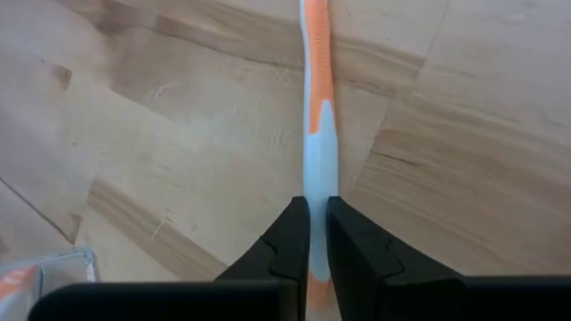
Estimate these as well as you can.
Operator: what depth is the orange-and-white toothbrush at (317,153) at
[mm] Roughly is fine.
Robot: It's about 110mm away.
Operator: Could you estimate how far pixel (63,126) is from the camera (mm)? Roughly is fine.
Robot: Maybe 164mm.
Operator: Measure pixel (63,126) to the orange-and-white toothbrush at (317,153), straight line. [mm] Roughly is fine.
Robot: Estimated: 135mm.
Operator: Distance of pixel (510,96) from the lens (mm)? Roughly is fine.
Robot: It's roughly 91mm from the lens.
